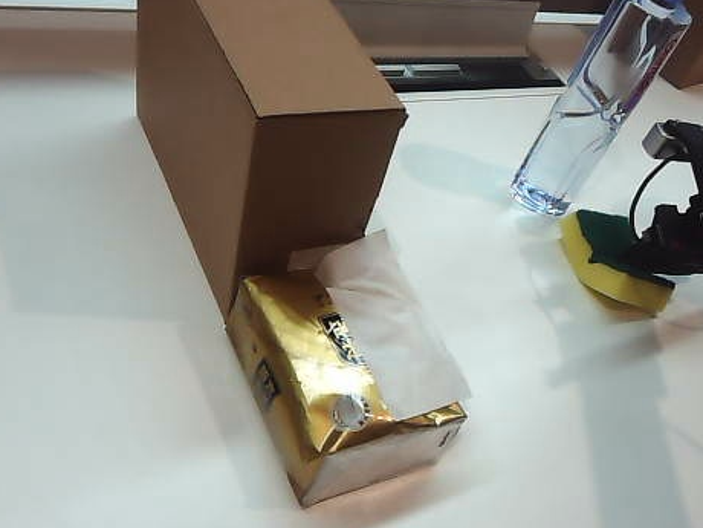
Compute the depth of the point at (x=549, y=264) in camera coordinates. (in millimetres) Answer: About 620 mm.
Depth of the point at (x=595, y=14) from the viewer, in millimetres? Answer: About 983 mm.
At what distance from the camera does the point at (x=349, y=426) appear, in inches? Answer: About 14.8 in.
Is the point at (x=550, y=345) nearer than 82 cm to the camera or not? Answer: Yes.
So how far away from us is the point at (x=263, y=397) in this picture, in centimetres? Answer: About 42.1 cm.
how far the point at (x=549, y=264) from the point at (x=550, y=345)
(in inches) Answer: About 3.9 in.
